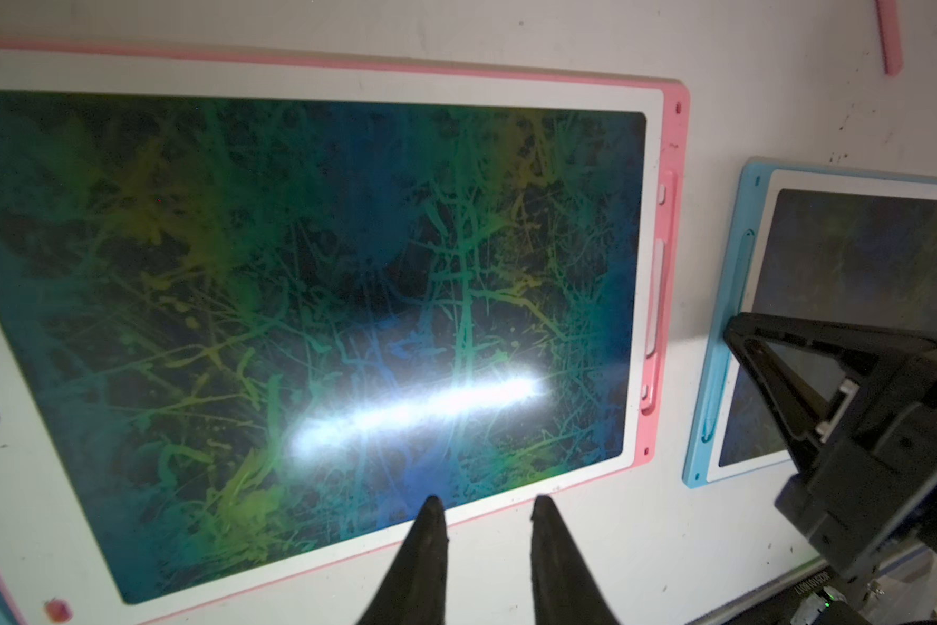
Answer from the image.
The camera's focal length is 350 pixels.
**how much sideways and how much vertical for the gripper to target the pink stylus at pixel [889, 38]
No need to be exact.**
right 224 millimetres, up 128 millimetres

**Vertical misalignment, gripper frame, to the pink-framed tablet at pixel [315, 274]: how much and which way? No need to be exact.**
up 41 millimetres

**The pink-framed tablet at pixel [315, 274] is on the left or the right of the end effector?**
left

